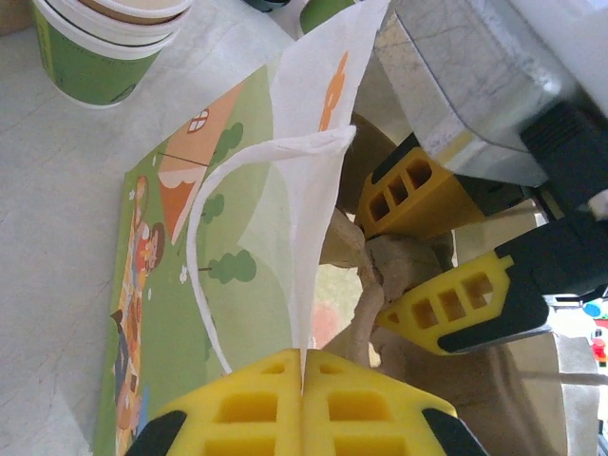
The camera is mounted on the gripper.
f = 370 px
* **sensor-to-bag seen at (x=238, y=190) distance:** 14.4 cm
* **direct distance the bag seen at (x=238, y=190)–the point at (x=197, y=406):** 9.2 cm
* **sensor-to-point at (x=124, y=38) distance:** 20.6 cm
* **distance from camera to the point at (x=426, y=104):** 7.1 cm
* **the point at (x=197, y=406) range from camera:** 6.4 cm
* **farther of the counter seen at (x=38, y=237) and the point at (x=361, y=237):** the counter seen at (x=38, y=237)
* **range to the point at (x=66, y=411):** 25.6 cm
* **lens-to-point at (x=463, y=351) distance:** 12.7 cm
